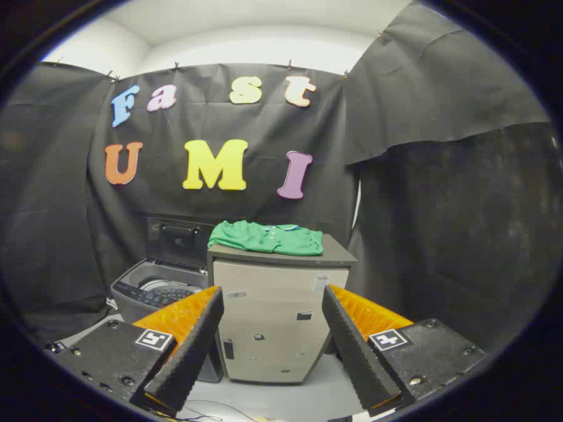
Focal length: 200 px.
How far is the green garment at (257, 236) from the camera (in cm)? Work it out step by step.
Actual span ≈ 32.8 cm
Edge pixels: (212, 232), (322, 242)
Span in pixels = √((322 - 212)² + (242 - 232)²) = 110 px
Distance = focal length · actual span / span in pixels = 200 · 32.8 / 110 = 59.6 cm
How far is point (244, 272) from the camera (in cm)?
48.7
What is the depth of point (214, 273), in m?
0.491
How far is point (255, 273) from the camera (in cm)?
48.7
